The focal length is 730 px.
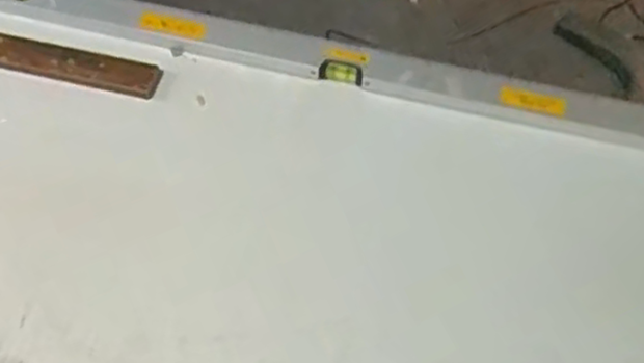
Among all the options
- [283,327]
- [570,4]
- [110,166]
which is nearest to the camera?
[283,327]

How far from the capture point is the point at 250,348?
28.56 inches

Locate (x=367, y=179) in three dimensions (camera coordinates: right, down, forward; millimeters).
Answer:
(50, -2, 833)

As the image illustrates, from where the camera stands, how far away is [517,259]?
0.79 m

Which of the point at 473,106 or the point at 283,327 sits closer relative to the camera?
the point at 283,327

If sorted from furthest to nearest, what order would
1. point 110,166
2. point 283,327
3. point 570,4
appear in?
point 570,4 > point 110,166 > point 283,327

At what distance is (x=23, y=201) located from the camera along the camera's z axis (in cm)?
79.8

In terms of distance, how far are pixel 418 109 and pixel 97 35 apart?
40.1 centimetres

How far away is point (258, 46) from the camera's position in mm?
902

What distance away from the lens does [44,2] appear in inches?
35.91

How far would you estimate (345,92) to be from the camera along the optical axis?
882 millimetres

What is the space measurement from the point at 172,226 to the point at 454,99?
356mm

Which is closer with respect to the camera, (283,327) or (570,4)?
(283,327)

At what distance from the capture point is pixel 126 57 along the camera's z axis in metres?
0.89

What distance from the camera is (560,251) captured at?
78.7 centimetres

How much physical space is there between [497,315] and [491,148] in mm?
193

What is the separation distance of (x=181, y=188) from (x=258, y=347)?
206mm

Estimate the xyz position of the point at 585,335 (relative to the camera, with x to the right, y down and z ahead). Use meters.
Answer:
(0.259, 0.152, 0.742)

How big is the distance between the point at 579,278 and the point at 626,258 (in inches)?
2.06

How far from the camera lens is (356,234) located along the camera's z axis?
802mm

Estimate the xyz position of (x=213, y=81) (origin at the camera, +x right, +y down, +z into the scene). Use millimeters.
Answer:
(-132, -121, 888)

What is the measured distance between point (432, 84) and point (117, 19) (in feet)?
1.29

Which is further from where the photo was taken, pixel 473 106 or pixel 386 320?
pixel 473 106
